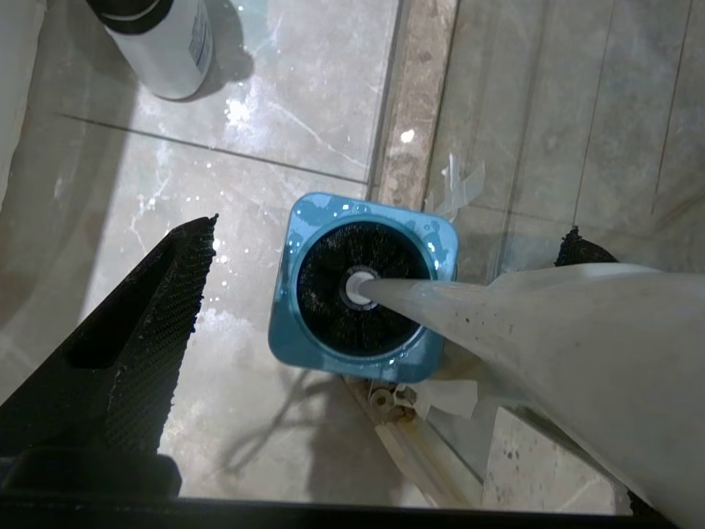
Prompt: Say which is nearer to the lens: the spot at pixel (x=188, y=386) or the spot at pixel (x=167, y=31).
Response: spot at pixel (x=167, y=31)

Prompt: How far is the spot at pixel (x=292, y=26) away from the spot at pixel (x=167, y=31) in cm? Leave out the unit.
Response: 14.7

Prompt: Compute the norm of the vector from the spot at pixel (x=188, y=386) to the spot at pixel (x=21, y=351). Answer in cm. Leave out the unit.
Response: 14.7

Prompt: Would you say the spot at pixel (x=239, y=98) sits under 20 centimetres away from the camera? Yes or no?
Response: no

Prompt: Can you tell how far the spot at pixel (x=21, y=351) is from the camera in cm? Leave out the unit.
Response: 40.3

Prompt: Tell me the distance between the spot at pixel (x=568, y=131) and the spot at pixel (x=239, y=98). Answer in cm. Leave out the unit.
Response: 30.6

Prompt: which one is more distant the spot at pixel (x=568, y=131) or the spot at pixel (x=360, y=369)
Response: spot at pixel (x=568, y=131)

